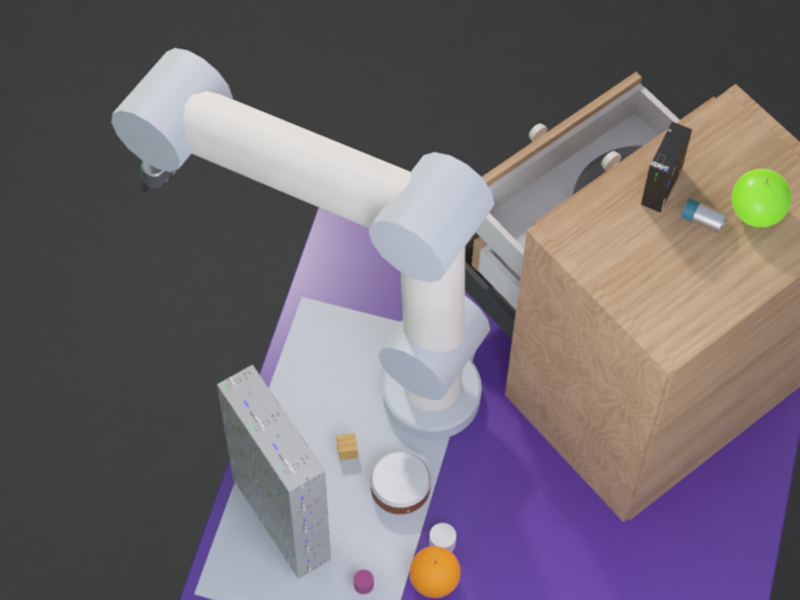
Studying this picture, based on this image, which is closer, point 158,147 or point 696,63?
point 158,147

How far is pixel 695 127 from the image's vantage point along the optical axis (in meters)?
2.321

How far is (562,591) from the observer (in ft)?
8.143

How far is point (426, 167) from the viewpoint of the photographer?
2.205 metres

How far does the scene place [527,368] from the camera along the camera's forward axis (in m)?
2.500

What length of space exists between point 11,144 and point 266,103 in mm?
521

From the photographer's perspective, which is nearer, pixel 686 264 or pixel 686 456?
pixel 686 264

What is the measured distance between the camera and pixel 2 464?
3304 mm

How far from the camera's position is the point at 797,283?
2227mm

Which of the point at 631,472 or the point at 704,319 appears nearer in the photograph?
the point at 704,319

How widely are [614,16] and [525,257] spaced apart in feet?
5.455

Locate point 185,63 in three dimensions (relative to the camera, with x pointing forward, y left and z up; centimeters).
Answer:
(232.0, 27.5, 30.3)

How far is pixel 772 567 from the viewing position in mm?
2502

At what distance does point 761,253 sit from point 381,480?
63.6 centimetres

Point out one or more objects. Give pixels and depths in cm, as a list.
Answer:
- cube (347, 446): 255.7 cm
- can (400, 483): 252.1 cm

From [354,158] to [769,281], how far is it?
0.529m

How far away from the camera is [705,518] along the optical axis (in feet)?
8.325

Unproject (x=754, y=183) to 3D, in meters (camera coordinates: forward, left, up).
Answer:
(2.201, -0.431, 0.142)
